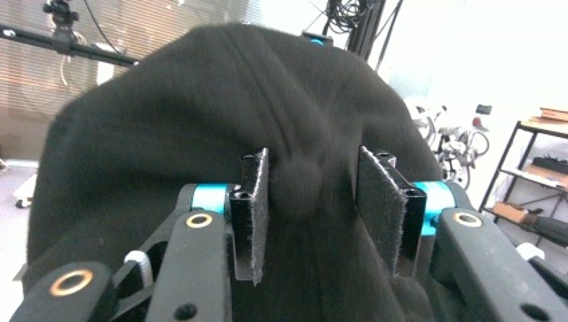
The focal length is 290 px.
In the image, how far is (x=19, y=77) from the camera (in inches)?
76.72

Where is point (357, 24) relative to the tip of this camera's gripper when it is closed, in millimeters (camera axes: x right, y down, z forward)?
(278, -538, 1024)

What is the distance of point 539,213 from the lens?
2.43m

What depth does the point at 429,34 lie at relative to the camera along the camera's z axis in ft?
10.22

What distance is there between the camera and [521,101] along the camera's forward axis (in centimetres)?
263.1

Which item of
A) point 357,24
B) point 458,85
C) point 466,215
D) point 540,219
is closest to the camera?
point 466,215

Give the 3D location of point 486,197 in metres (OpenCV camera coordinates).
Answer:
(1.748, 0.322, 2.486)

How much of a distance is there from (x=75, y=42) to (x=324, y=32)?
88.6cm

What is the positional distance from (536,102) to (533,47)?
0.53m

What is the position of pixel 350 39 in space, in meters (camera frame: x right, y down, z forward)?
(0.267, -0.485, 1.166)

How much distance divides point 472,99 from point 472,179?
2.715 ft

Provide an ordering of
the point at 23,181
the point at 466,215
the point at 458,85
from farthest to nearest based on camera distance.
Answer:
the point at 458,85
the point at 23,181
the point at 466,215

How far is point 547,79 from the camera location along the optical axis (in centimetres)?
249.7

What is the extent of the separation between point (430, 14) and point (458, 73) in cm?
70.1

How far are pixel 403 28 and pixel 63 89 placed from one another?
3047 millimetres

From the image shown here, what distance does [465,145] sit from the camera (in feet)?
8.79

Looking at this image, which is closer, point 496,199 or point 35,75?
point 35,75

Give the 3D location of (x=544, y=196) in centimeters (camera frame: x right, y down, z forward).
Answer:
(218.6, 30.2, 242.3)

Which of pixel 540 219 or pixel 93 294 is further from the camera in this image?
pixel 540 219

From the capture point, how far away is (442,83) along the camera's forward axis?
128.65 inches

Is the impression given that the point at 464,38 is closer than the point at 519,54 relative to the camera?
No

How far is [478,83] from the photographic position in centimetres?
297.6

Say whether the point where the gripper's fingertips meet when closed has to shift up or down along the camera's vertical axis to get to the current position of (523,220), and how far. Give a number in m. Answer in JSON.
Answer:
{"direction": "down", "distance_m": 0.482}

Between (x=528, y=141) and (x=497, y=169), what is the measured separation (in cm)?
44.7

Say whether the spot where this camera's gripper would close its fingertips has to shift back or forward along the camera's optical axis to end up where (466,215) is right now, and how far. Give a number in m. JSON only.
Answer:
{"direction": "back", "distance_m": 0.042}

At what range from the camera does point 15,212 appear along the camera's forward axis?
152.6 cm

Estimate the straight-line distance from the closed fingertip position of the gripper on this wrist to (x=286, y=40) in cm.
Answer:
7.2
